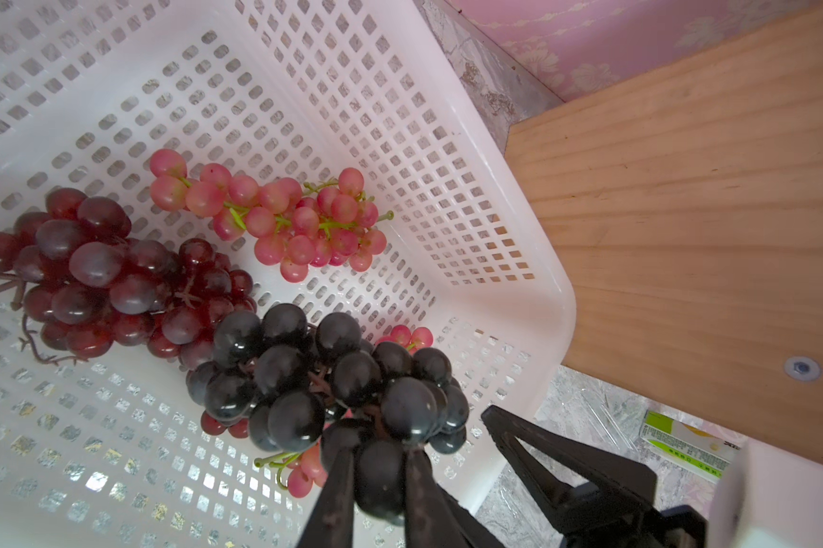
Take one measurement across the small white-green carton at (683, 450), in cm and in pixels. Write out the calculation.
Real size ≈ 5.3 cm
Edge pixels: (678, 464), (694, 428)
Apparent size = √((694 − 678)² + (464 − 428)²) = 39 px
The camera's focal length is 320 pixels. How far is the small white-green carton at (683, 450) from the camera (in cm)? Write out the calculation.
Distance from the camera = focal length × real size / apparent size = 320 × 5.3 / 39 = 43.5 cm
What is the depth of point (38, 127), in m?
0.17
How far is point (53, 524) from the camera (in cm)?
12.1
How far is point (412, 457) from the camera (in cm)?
8.8
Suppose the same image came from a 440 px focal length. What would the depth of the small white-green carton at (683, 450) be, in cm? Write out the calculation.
Distance from the camera = focal length × real size / apparent size = 440 × 5.3 / 39 = 59.8 cm
